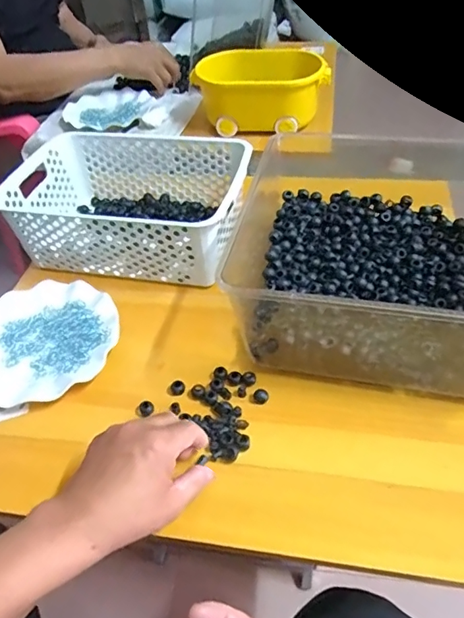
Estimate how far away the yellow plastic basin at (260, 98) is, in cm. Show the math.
Edges: (189, 81), (331, 70)
Real span ≈ 26.9 cm
Apparent span = √((331 - 189)² + (81 - 70)²) = 142 px
Focal length ≈ 490 px
Depth = focal length × real span / apparent span = 490 × 26.9 / 142 = 92.8 cm
